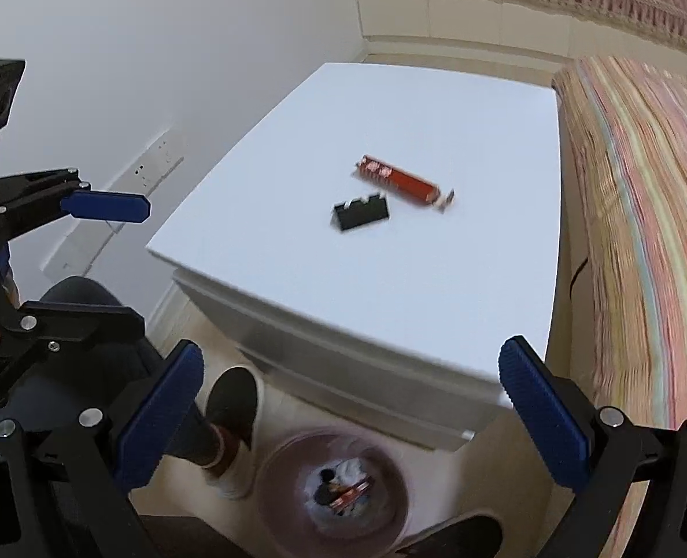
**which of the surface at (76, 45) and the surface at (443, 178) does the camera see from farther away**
The surface at (76, 45).

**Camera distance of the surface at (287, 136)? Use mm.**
~369 mm.

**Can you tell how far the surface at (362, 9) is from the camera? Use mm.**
~1358 mm.

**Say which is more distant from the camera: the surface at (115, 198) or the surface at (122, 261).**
The surface at (122, 261).

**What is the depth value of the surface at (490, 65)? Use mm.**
~1367 mm.

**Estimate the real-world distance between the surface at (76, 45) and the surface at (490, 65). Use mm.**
~1650 mm.

